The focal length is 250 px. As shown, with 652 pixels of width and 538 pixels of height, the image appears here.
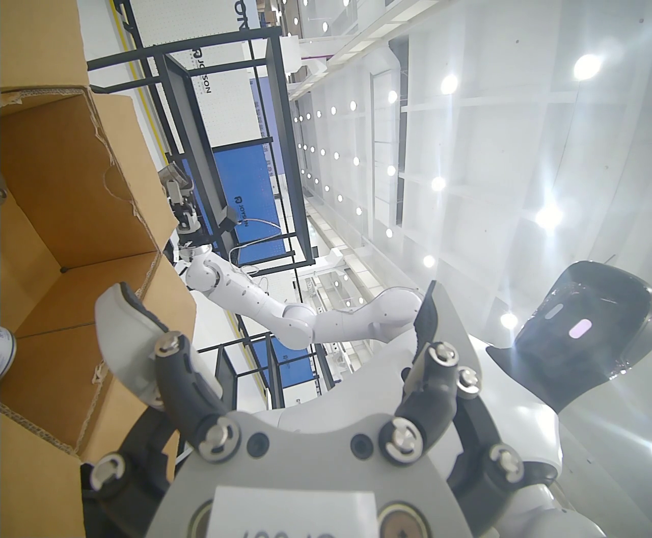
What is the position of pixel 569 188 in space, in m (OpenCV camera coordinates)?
(3.699, -1.226, 3.225)

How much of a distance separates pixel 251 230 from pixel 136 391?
10.288 feet

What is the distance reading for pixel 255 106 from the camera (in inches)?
96.75

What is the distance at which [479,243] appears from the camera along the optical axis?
4.483m

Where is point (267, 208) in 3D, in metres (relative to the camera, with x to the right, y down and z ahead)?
(-0.545, -0.805, 3.020)

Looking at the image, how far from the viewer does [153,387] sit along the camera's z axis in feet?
0.267

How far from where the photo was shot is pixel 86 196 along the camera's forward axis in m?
0.320

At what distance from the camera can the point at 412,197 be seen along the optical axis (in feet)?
17.918

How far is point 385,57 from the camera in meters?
4.848

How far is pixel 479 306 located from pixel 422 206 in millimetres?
2362

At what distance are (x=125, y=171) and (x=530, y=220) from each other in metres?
5.147

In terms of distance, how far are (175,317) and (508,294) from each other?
5302 millimetres

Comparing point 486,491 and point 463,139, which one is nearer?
point 486,491

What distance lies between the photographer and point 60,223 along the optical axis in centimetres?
33.1

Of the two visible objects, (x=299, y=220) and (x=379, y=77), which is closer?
(x=299, y=220)

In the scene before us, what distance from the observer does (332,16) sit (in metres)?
5.097

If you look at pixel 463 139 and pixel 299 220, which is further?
pixel 463 139

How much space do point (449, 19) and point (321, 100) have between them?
3.896m

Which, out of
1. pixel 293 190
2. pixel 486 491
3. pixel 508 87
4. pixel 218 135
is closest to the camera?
pixel 486 491

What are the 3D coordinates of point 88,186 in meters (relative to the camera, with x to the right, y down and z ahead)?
(-0.304, -0.118, 0.314)

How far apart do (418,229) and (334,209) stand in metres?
2.844

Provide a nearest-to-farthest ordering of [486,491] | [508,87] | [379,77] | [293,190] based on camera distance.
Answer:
[486,491]
[293,190]
[508,87]
[379,77]

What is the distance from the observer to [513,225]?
3934mm
